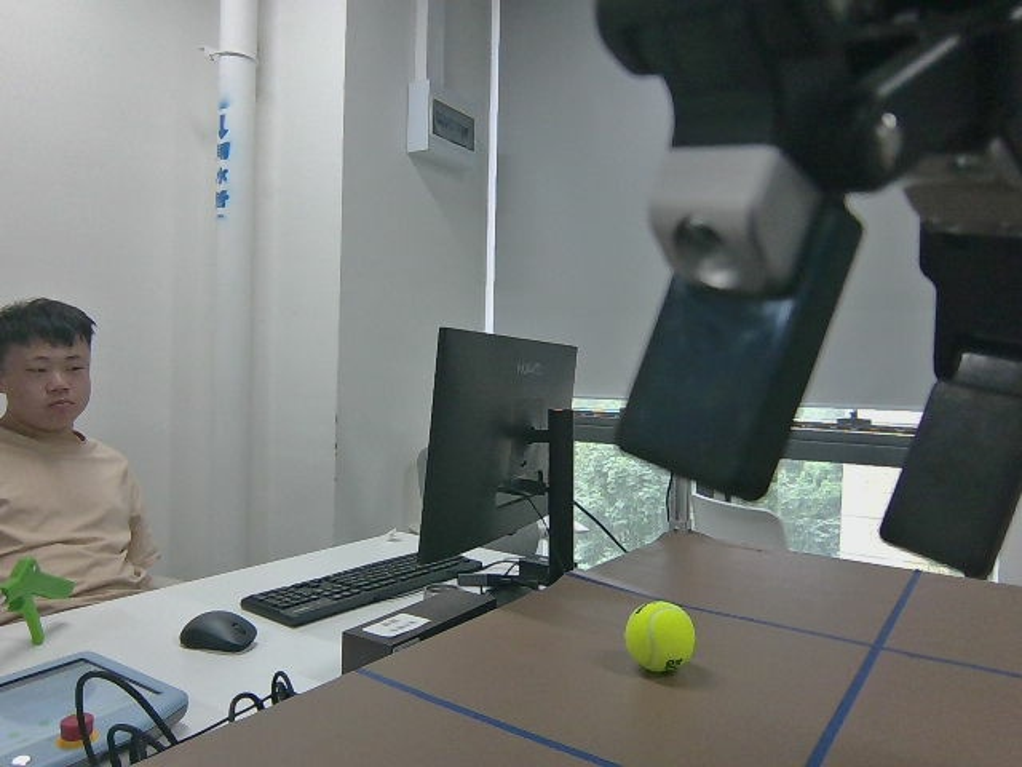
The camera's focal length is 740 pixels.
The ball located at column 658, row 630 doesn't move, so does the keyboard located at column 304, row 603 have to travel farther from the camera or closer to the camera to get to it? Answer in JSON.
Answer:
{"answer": "closer"}
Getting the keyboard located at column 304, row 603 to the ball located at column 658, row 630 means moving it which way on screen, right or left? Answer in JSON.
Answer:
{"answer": "right"}
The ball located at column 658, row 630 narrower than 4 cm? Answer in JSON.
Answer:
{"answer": false}
